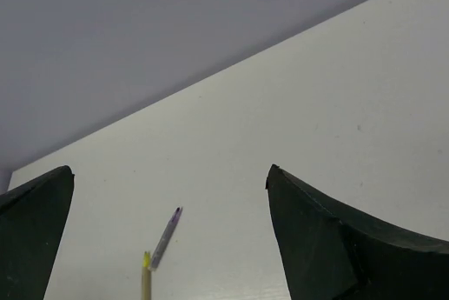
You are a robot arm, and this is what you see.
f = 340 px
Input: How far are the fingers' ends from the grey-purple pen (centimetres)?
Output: 42.5
